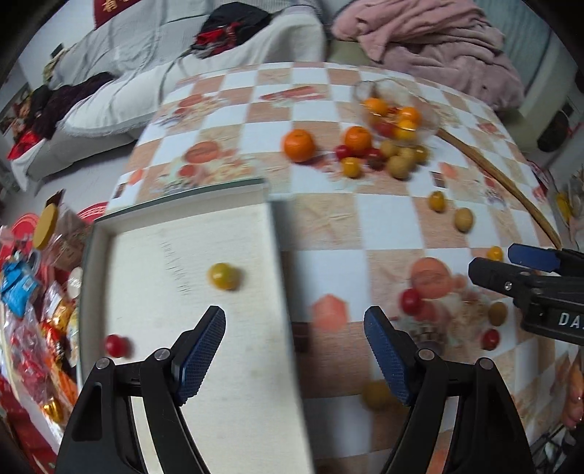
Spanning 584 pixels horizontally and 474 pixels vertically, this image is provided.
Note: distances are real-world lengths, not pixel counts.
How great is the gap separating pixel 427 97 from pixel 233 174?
41.0cm

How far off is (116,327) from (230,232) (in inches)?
6.25

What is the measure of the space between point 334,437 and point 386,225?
202 mm

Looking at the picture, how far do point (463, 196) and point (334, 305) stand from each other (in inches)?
8.69

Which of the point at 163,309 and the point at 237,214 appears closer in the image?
the point at 163,309

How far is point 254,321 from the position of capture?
174mm

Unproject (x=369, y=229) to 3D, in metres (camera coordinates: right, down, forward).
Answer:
(0.073, -0.019, 0.208)

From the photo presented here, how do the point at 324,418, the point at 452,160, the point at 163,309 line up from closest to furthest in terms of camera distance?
1. the point at 324,418
2. the point at 163,309
3. the point at 452,160

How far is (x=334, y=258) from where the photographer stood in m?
0.20

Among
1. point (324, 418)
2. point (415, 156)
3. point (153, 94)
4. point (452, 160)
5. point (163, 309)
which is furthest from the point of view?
point (153, 94)

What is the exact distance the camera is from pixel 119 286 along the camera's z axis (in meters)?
0.18

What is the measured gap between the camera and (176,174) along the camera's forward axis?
24.2 centimetres

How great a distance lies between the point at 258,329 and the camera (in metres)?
0.17

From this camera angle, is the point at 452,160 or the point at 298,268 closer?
the point at 298,268

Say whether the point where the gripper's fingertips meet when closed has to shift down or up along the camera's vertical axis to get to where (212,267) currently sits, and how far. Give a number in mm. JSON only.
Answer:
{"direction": "up", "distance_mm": 20}

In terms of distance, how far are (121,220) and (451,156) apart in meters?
0.44

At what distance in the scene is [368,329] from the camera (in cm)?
10.6

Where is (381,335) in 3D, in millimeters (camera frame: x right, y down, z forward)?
(39, 38, 90)

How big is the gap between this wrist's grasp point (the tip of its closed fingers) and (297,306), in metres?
0.05

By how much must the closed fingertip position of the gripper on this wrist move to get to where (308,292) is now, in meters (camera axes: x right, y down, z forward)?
(0.012, 0.002, 0.055)

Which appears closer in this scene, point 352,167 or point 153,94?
point 352,167

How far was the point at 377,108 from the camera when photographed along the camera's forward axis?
247 mm

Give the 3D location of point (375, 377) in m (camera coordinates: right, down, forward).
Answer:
(0.067, 0.107, 0.156)

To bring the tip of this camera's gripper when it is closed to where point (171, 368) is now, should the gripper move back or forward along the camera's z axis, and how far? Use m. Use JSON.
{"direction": "back", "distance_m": 0.064}

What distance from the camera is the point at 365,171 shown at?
0.776 ft

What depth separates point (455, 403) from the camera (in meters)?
0.14

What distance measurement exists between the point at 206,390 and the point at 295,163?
244mm
